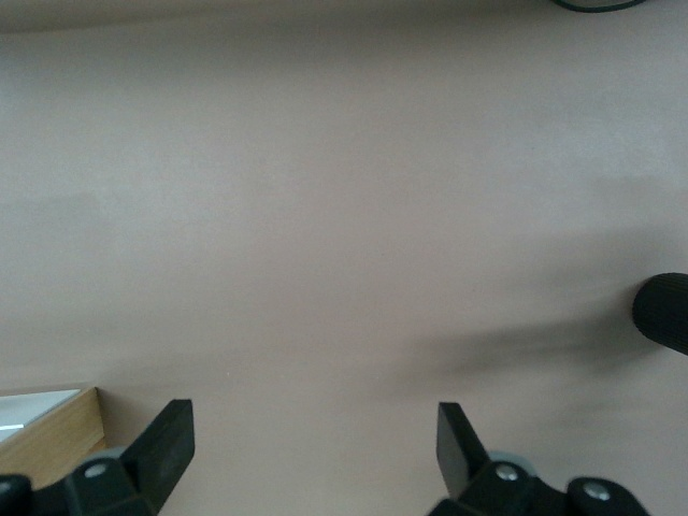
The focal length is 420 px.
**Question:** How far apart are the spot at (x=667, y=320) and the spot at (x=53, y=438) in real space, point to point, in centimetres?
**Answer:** around 75.3 centimetres

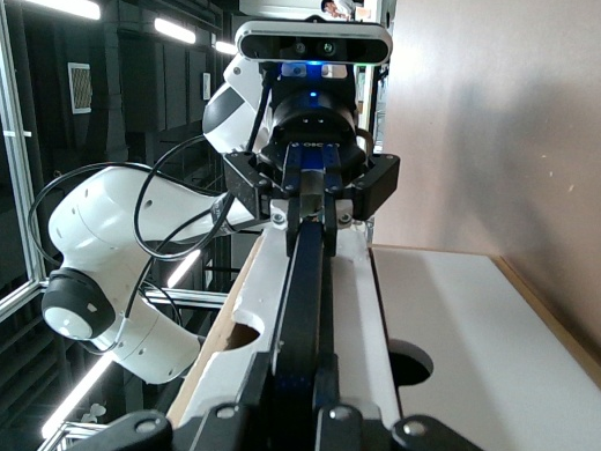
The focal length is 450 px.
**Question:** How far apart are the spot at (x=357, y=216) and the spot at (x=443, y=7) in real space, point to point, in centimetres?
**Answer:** around 53.9 centimetres

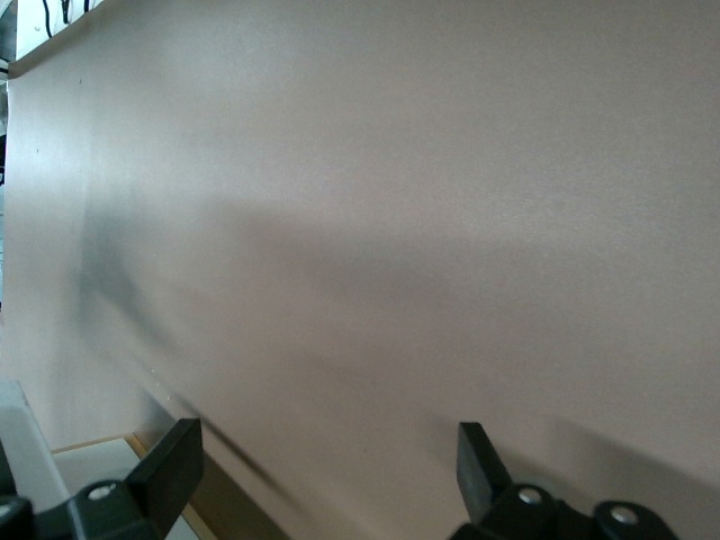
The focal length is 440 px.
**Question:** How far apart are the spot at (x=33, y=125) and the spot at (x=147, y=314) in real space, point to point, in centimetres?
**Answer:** around 76.0 centimetres

